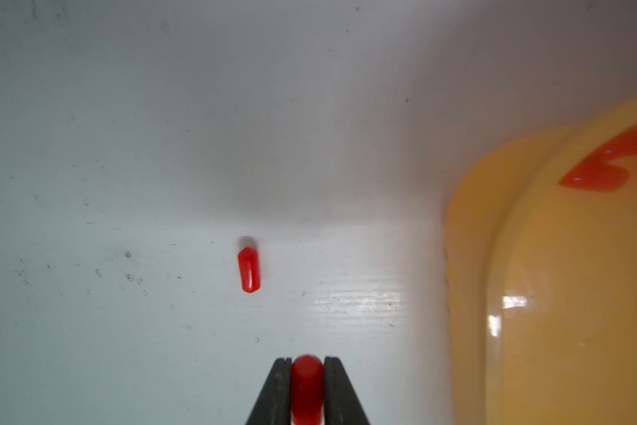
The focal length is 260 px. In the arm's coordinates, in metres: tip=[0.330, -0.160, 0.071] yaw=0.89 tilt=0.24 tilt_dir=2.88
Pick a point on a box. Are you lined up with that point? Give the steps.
Box: pixel (560, 316)
Spot straight below the gripper: (309, 369)
Offset right in the image ≈ 0.131 m
Offset up in the image ≈ -0.006 m, ignoring height (the point only appears above the landing spot because of the viewpoint)
Image right, in the arm's axes = (cos(yaw), sin(yaw)) = (cos(0.89), sin(0.89)) = (0.629, 0.777)
Image up, in the arm's axes = (-sin(yaw), cos(yaw)) = (-0.777, 0.629)
Move = offset right × image right + offset up × image up = 0.131 × (0.629, 0.777) + (-0.006) × (-0.777, 0.629) = (0.087, 0.098) m
Target = tip + move = (0.330, -0.160) + (0.087, 0.098) = (0.417, -0.062) m
Length of the move = √(0.087² + 0.098²) = 0.131 m
Lined up (within 0.02 m)? 0.131 ≥ 0.02, so no
